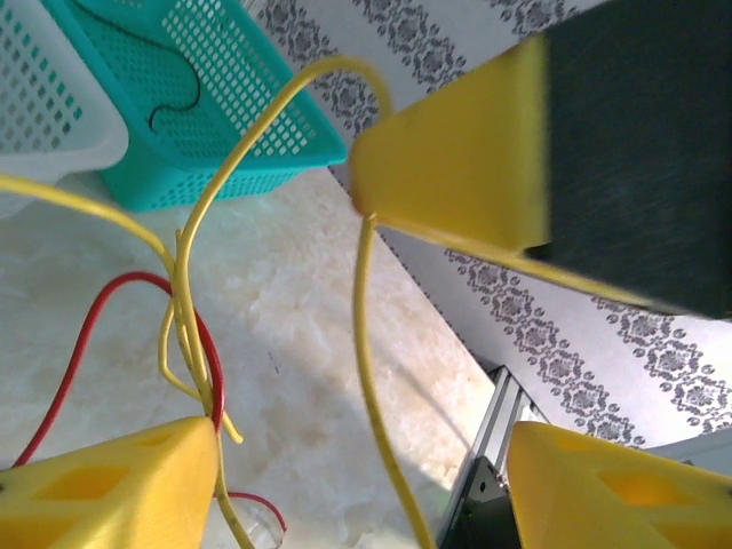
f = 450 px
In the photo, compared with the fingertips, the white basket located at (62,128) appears higher.
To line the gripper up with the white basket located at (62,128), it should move 20 cm to the left and 3 cm up.
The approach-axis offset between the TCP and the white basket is 24 cm.
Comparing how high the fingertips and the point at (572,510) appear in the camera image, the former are higher.
